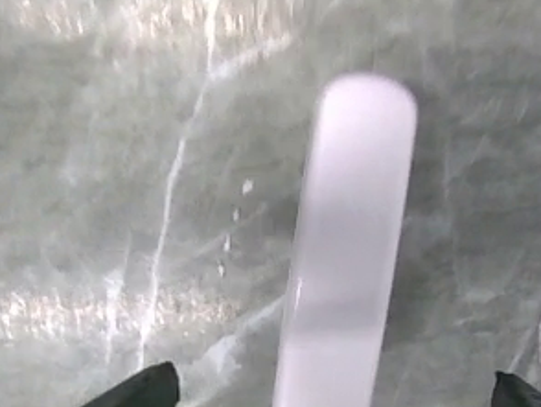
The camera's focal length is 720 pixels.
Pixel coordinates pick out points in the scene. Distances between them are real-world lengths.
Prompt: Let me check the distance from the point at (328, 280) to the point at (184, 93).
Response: 8.0 cm.

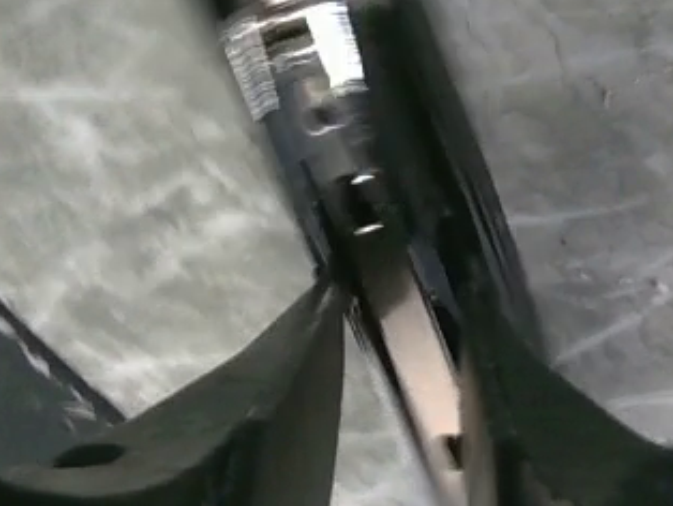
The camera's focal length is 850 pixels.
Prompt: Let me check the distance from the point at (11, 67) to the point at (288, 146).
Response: 6.1 cm.

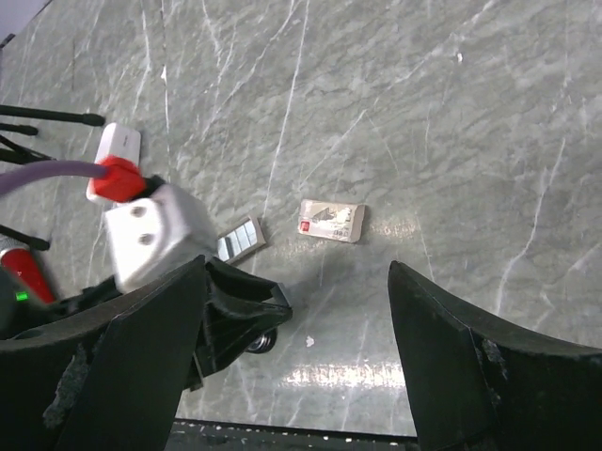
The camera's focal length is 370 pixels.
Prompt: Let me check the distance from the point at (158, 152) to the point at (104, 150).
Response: 6.3 cm.

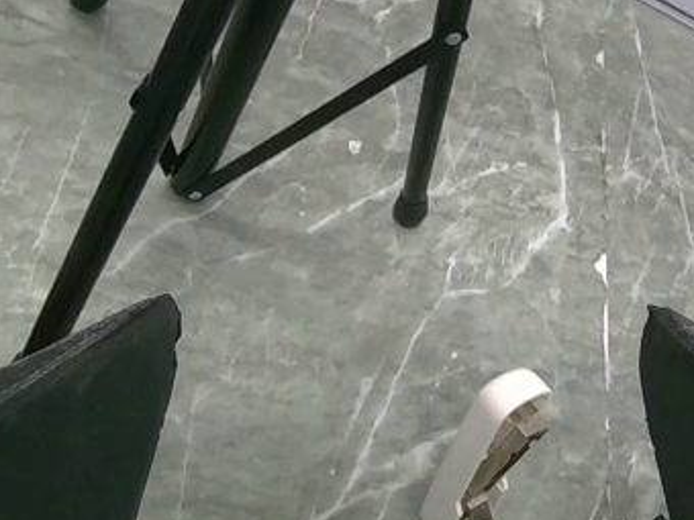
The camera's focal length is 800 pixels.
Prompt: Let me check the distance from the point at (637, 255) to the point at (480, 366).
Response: 16.2 cm.

